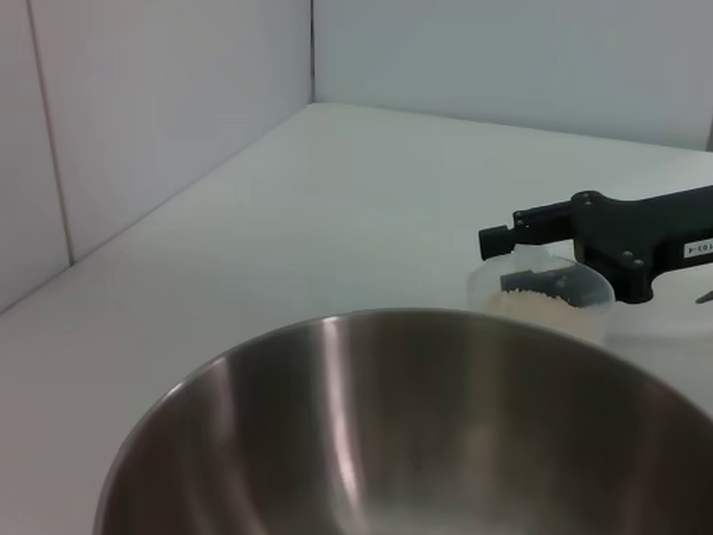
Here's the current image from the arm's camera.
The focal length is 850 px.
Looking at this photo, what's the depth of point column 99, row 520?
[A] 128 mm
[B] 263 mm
[B] 263 mm

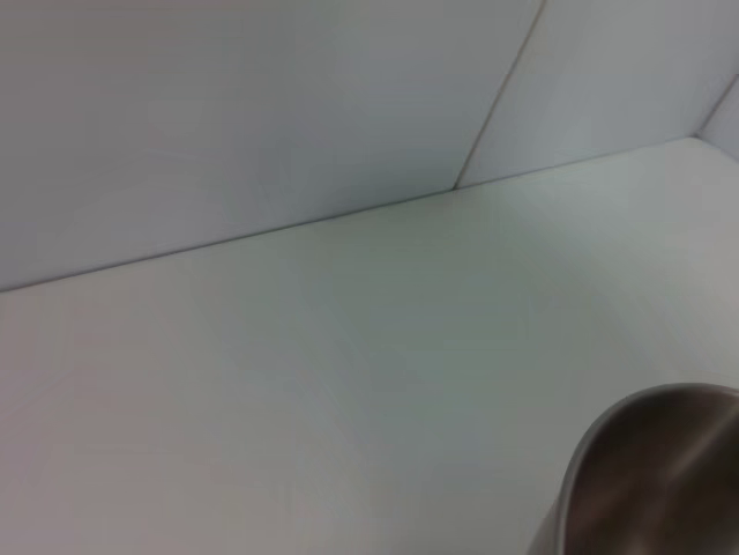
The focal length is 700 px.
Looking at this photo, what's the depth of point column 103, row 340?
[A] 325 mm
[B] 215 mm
[A] 325 mm

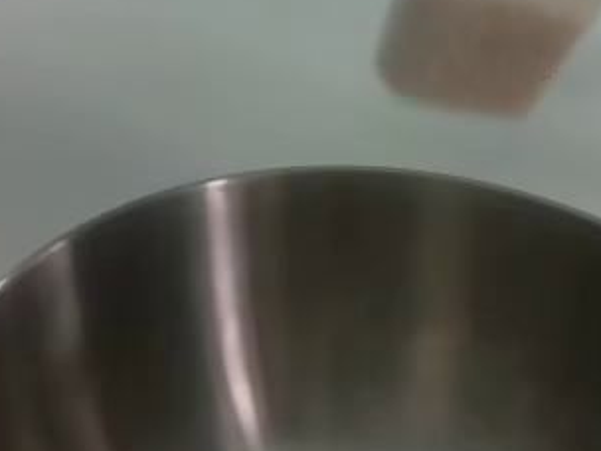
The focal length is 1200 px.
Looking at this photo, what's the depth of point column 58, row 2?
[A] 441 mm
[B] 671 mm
[B] 671 mm

